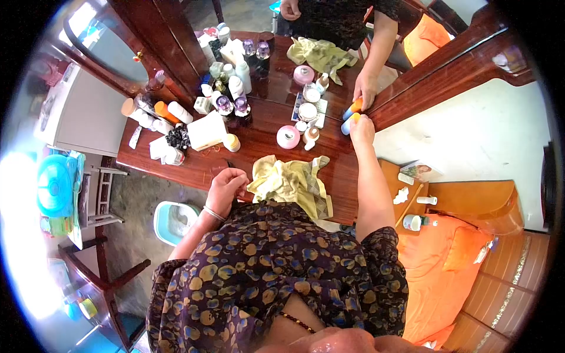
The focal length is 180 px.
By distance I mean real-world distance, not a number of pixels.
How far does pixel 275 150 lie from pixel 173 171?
1.296ft

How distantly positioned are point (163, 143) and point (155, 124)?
0.08 metres

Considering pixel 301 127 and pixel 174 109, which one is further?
pixel 301 127

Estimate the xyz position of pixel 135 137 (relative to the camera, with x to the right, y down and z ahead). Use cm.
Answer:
(-62.1, -21.5, 57.8)

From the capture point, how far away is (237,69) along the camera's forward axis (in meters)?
0.47

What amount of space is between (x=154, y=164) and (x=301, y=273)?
669 millimetres

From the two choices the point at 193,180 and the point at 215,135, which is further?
the point at 193,180

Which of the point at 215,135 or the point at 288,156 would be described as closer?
the point at 215,135

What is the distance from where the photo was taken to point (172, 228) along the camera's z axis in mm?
1218

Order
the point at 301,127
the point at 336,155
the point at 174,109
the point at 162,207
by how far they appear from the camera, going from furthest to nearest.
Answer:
the point at 162,207, the point at 336,155, the point at 301,127, the point at 174,109

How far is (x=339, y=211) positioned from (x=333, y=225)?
81.7 centimetres

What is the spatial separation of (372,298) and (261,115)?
2.114ft

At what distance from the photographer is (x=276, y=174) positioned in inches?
22.81

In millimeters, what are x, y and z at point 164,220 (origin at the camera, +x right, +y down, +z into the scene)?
(-884, 257, 1166)

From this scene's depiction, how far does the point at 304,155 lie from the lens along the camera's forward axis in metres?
0.67

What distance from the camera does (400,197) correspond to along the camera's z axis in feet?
3.06

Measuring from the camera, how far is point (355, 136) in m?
0.46

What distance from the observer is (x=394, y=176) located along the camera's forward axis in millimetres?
925

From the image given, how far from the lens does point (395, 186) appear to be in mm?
927

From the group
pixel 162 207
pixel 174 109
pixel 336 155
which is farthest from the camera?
pixel 162 207

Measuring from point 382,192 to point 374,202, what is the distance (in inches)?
1.32

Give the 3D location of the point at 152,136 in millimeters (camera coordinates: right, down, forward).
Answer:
(-524, -210, 591)

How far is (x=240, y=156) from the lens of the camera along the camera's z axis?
628 millimetres
